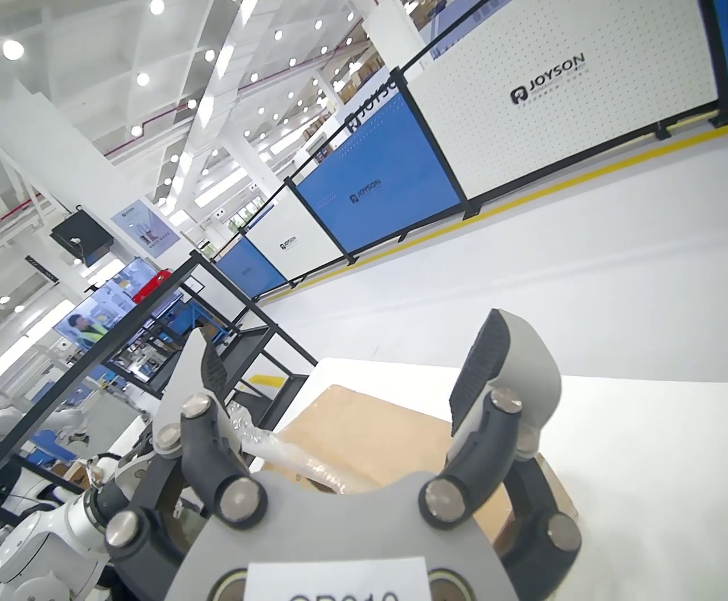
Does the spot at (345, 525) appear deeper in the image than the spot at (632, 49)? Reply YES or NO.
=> NO
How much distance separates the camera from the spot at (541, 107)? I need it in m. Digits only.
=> 1.58
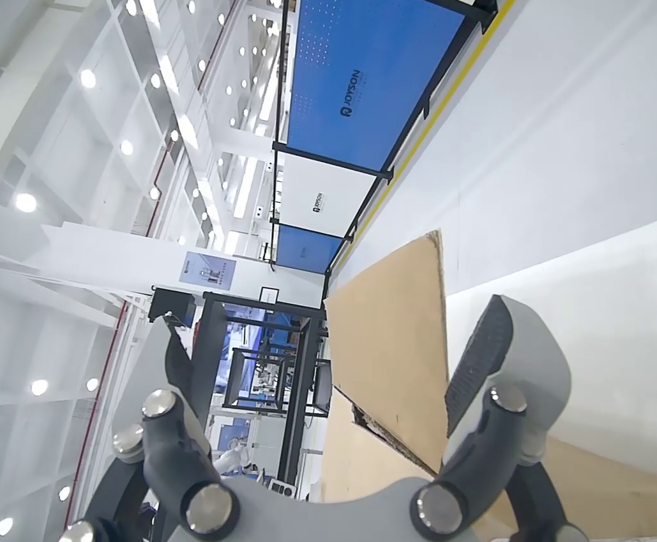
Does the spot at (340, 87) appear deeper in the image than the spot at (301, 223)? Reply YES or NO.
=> NO
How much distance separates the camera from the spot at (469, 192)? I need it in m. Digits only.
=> 1.57
